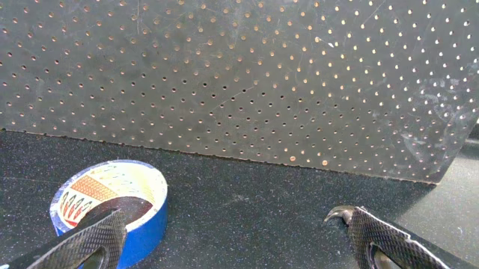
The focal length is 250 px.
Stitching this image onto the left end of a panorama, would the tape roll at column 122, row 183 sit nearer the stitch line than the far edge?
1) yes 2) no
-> 2
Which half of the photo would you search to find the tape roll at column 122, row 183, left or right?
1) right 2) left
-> 2
